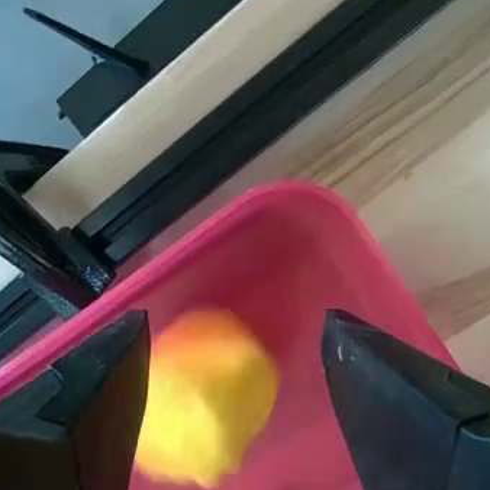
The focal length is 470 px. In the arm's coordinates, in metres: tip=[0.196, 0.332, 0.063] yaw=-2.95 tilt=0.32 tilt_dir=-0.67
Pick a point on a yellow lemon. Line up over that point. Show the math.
Yellow lemon: at (199, 393)
Where the gripper would land: (264, 286)
Error right in the picture ≈ -0.015 m
Error up in the picture ≈ -0.025 m
Picture right, in the arm's axes = (cos(yaw), sin(yaw)) = (cos(-2.95), sin(-2.95)) = (-0.982, -0.190)
Picture up, in the arm's axes = (-sin(yaw), cos(yaw)) = (0.190, -0.982)
Move = error right × picture right + error up × picture up = -0.015 × (-0.982, -0.190) + (-0.025) × (0.190, -0.982) = (0.010, 0.027) m
New position = tip + move = (0.196, 0.332) + (0.010, 0.027) = (0.206, 0.359) m
Distance to move = √(0.010² + 0.027²) = 0.029 m
Lined up to begin with (within 0.02 m)? 0.029 ≥ 0.02, so no
